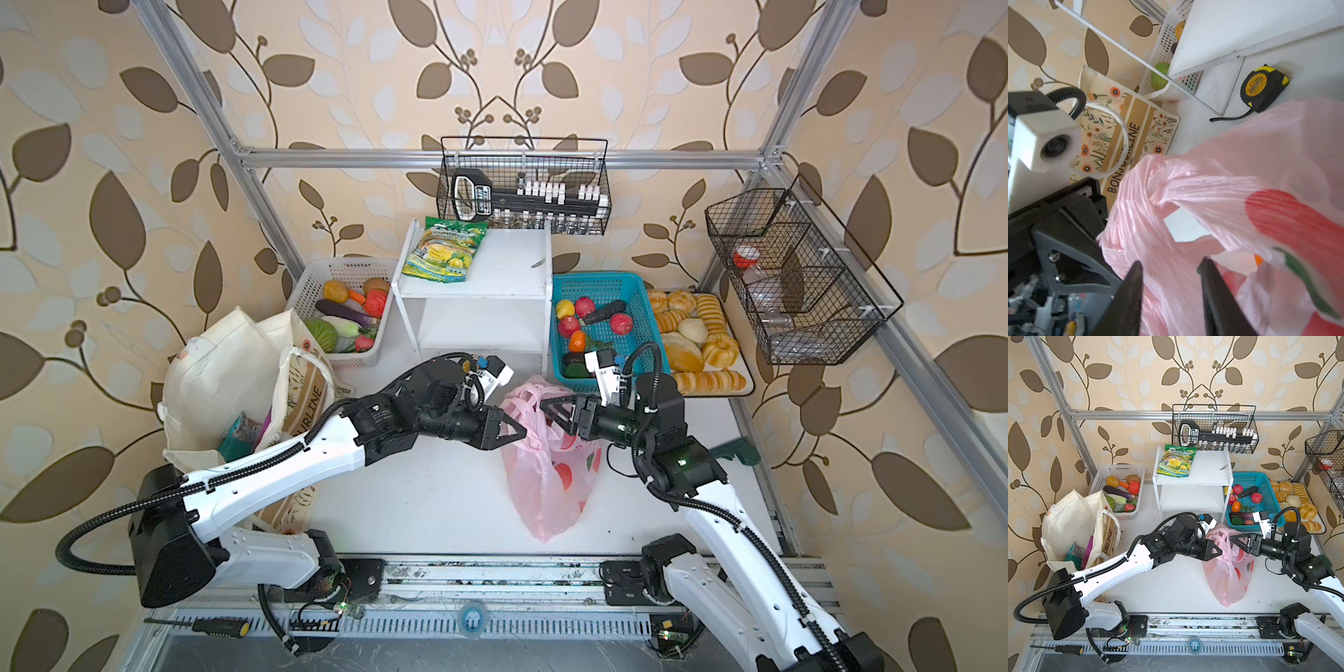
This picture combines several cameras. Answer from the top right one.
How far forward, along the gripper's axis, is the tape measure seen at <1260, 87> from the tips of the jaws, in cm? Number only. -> 29.6
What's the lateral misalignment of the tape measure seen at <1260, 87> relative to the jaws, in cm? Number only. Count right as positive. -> 16.1
